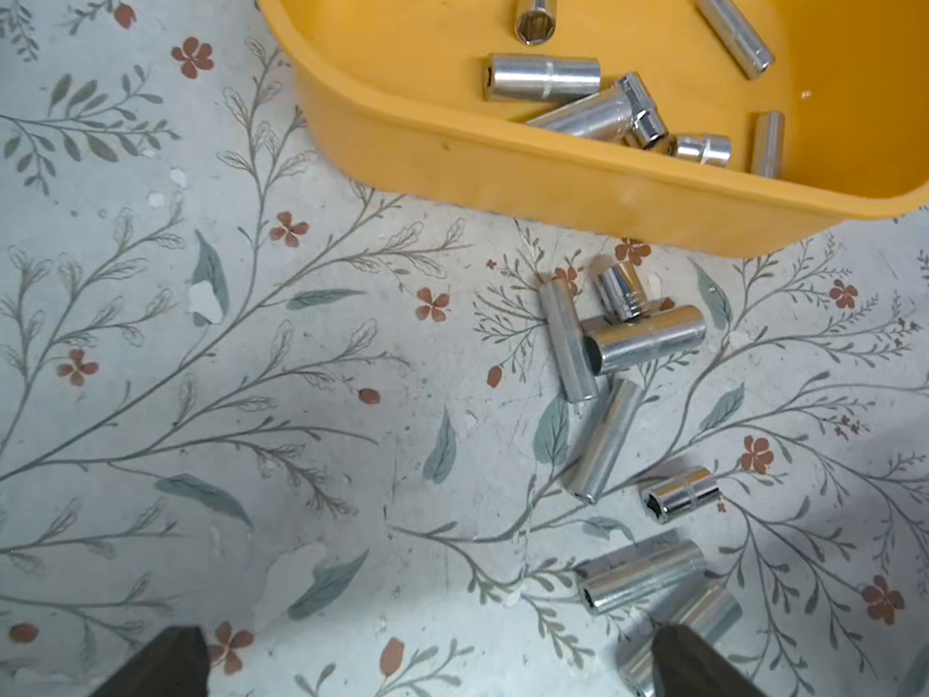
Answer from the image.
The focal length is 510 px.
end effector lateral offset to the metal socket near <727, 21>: Right: 13.4cm.
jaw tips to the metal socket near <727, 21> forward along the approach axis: 22.0cm.
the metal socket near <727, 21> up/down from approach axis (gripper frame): Up: 11.3cm.
